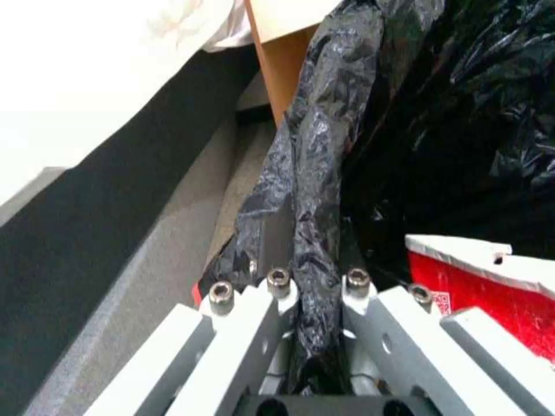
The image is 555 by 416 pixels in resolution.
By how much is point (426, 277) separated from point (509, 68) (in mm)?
110

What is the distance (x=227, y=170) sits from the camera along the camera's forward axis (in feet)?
2.65

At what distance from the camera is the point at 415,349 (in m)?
0.07

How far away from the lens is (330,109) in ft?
0.37

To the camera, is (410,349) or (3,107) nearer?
(410,349)

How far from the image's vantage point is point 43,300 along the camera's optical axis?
277mm

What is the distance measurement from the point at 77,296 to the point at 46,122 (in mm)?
147

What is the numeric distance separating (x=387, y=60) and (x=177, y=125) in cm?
40.2

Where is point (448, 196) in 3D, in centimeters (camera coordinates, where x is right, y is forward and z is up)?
(12.6, 20.8, 0.8)

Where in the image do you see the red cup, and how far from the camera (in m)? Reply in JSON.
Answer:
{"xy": [492, 289], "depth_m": 0.158}

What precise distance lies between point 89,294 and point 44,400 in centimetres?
8.4

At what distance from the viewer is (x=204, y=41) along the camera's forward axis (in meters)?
0.43

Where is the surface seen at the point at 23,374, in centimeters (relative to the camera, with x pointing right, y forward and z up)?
(-24.3, 26.4, -11.7)

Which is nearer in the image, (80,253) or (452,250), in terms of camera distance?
(452,250)

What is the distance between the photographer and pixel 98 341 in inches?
12.68

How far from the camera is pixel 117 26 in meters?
0.31

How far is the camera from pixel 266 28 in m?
0.54
